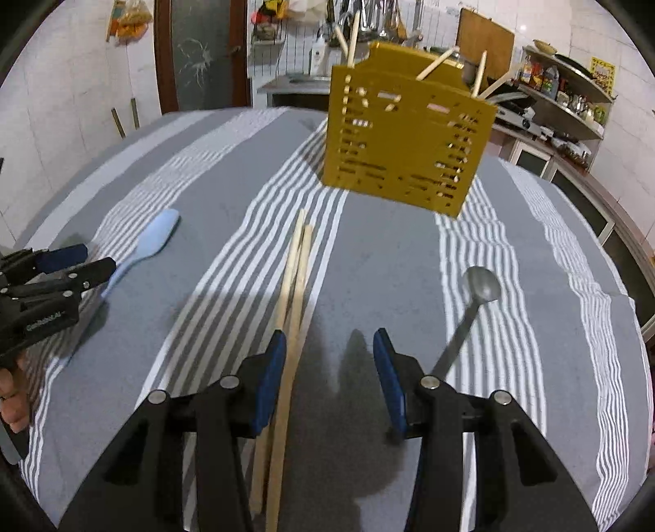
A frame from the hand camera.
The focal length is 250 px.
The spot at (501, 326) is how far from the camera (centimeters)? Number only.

15.4

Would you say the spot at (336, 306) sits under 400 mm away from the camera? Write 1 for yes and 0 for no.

1

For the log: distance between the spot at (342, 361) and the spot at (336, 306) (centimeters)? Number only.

3.7

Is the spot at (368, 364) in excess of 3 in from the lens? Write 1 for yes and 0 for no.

1

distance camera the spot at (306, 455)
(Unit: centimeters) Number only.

10.0

